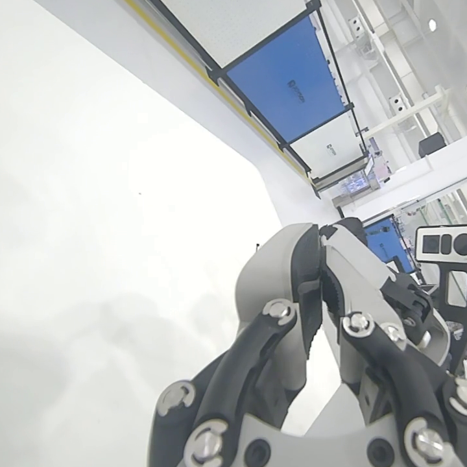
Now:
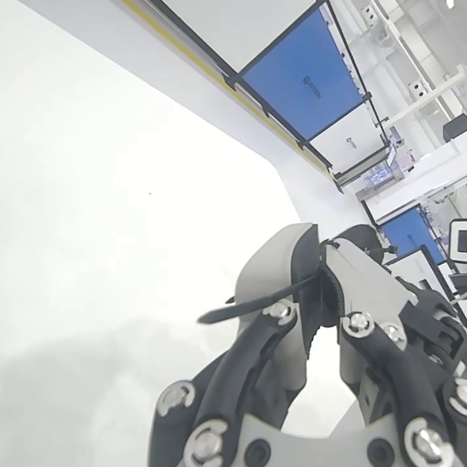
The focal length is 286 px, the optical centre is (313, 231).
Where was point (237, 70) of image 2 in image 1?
[222, 65]
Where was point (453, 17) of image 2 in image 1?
[434, 40]
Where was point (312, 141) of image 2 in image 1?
[293, 144]
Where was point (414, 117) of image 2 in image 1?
[393, 130]
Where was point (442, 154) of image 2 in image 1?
[417, 168]
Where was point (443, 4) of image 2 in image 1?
[426, 26]
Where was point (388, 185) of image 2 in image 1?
[364, 193]
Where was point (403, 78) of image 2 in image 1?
[384, 91]
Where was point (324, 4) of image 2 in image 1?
[314, 12]
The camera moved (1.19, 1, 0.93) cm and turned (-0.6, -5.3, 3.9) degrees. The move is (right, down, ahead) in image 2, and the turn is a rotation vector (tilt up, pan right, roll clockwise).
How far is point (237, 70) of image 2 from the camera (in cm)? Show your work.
Match in image 1: (222, 65)
Lens distortion: small
With the camera's turn undone = (222, 65) rotated by (0.6, 5.3, -3.9) degrees = (239, 71)
Shift in x = 239 − 237 = 2 px, too small to triangulate
Depth by eye ≈ 197.8 cm
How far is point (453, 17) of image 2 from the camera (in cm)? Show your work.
Match in image 1: (434, 40)
Lens distortion: small
With the camera's turn undone = (434, 40) rotated by (0.6, 5.3, -3.9) degrees = (453, 18)
Shift in y = 18 − 17 = 1 px, too small to triangulate
Depth by eye ≈ 422.0 cm
